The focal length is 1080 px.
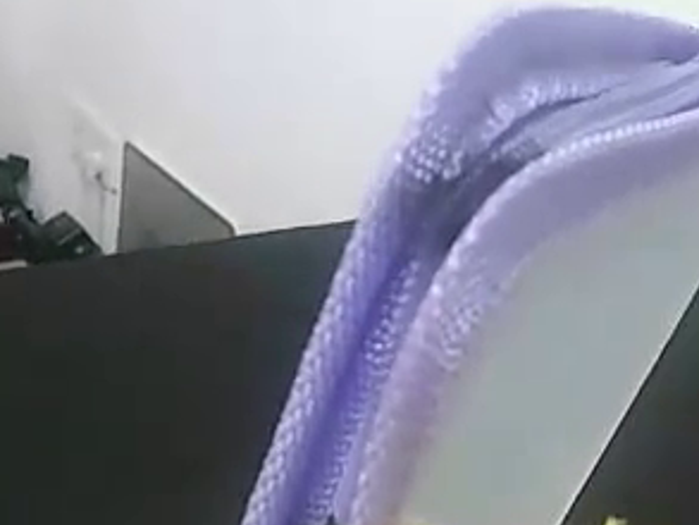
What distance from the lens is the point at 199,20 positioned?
1366 mm

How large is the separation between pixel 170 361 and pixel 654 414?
0.721ft

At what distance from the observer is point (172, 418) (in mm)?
437

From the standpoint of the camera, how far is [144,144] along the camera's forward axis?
60.43 inches

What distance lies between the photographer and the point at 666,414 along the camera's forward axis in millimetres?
490

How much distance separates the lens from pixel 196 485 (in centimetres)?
40.3

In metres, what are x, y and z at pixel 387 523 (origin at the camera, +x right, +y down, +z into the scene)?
(0.004, 0.030, 0.123)

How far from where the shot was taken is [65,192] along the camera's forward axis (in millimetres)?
1726

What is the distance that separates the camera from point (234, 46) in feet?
4.314

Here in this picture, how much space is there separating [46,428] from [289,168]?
0.872 metres

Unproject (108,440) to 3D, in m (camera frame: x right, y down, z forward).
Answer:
(-0.091, 0.068, 0.421)

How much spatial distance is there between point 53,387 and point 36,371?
14 mm

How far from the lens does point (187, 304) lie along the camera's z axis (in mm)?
517

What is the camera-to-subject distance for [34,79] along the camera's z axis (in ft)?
5.587

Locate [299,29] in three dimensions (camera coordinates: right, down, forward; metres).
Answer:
(-0.052, -0.248, 1.210)
